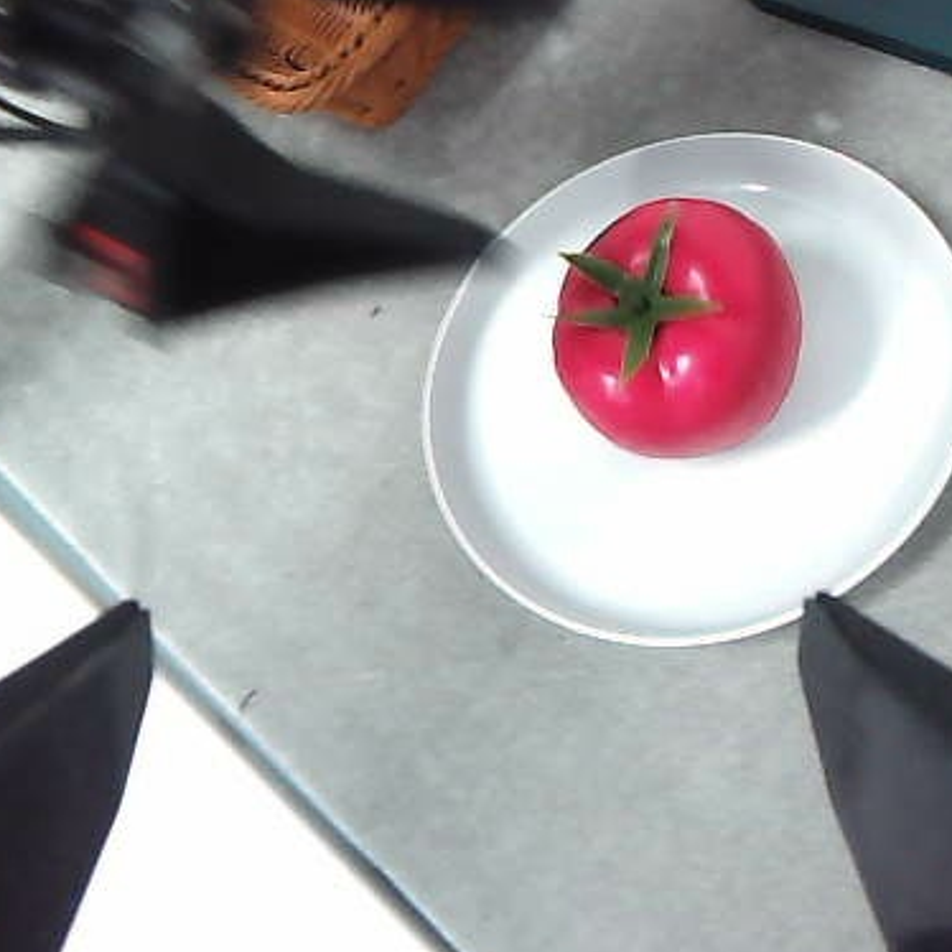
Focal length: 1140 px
1. Should the basket at [357, 62] go down or up in the frame in order to reach the plate at [612, 540]? Answer in JSON.
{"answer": "down"}
2. Assuming the tomato at [678, 304] stays put, should the plate at [612, 540] be carried down or up in the picture to reach it? Answer in JSON.
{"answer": "up"}
3. Which side is the basket at [357, 62] on compared to the tomato at [678, 304] in the image, right or left? Answer in JSON.
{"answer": "left"}
4. Moving the basket at [357, 62] toward the plate at [612, 540]: is that a move to the left or to the right in this view? Answer in JSON.
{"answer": "right"}
